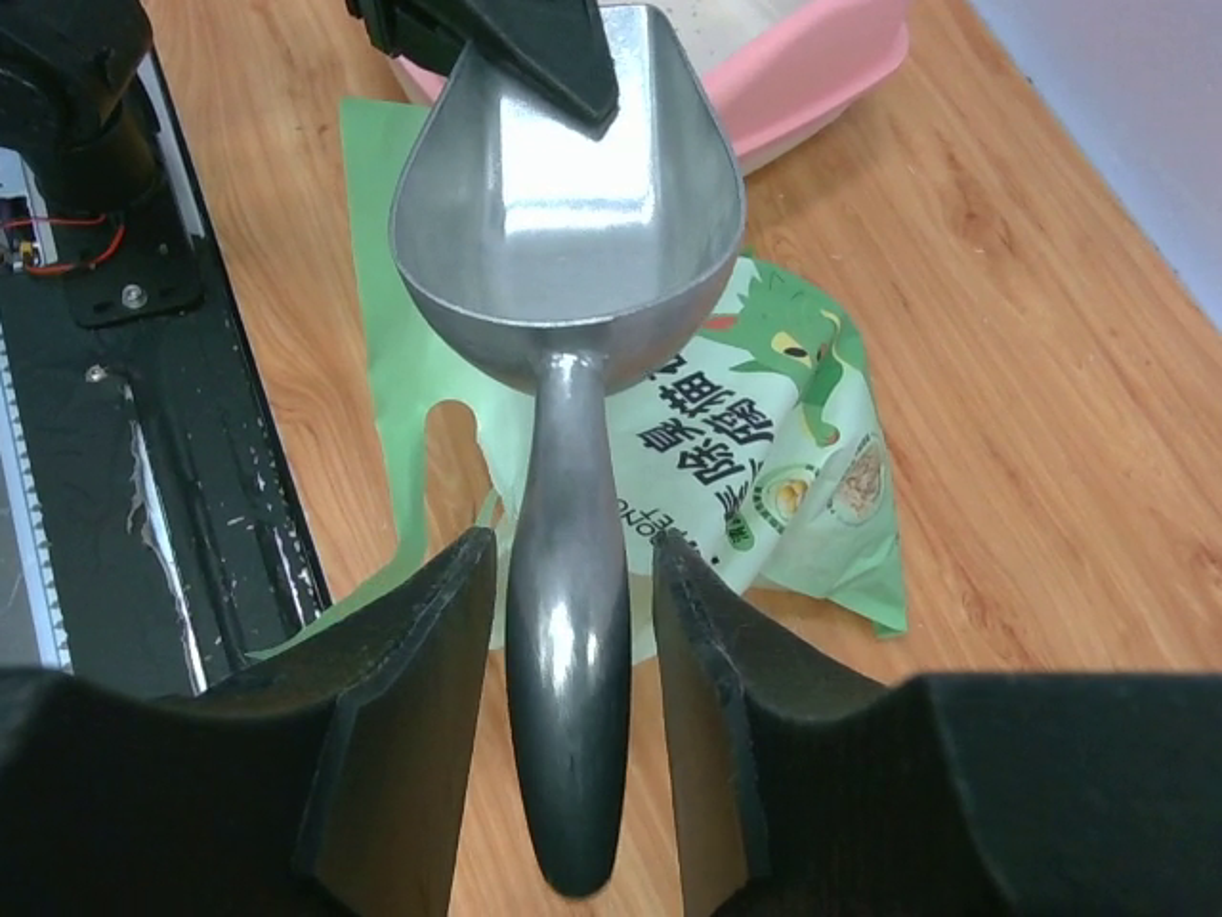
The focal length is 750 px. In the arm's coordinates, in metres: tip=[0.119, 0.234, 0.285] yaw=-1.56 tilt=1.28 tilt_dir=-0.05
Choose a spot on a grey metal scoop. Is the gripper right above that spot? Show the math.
Grey metal scoop: pixel (566, 253)
Where the gripper would land: (573, 551)
Gap right in the image: about -0.001 m
Gap up in the image: about 0.087 m
Image right, in the arm's axes = (cos(yaw), sin(yaw)) = (cos(-1.56), sin(-1.56)) = (0.011, -1.000)
Image up, in the arm's axes = (-sin(yaw), cos(yaw)) = (1.000, 0.011)
Move = gap right * image right + gap up * image up = -0.001 * (0.011, -1.000) + 0.087 * (1.000, 0.011) = (0.087, 0.002) m
New position = tip + move = (0.119, 0.234) + (0.087, 0.002) = (0.206, 0.236) m
Distance to move = sqrt(0.087^2 + 0.002^2) = 0.087 m
Lined up (within 0.02 m)? 0.087 >= 0.02, so no
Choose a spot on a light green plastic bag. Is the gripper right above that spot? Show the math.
Light green plastic bag: pixel (749, 447)
Where the gripper would land: (573, 551)
Gap right in the image: about 0.090 m
Gap up in the image: about 0.081 m
Image right, in the arm's axes = (cos(yaw), sin(yaw)) = (cos(-1.56), sin(-1.56)) = (0.011, -1.000)
Image up, in the arm's axes = (-sin(yaw), cos(yaw)) = (1.000, 0.011)
Move = gap right * image right + gap up * image up = 0.090 * (0.011, -1.000) + 0.081 * (1.000, 0.011) = (0.082, -0.089) m
New position = tip + move = (0.119, 0.234) + (0.082, -0.089) = (0.201, 0.145) m
Distance to move = sqrt(0.082^2 + (-0.089)^2) = 0.121 m
Lined up (within 0.02 m)? 0.121 >= 0.02, so no
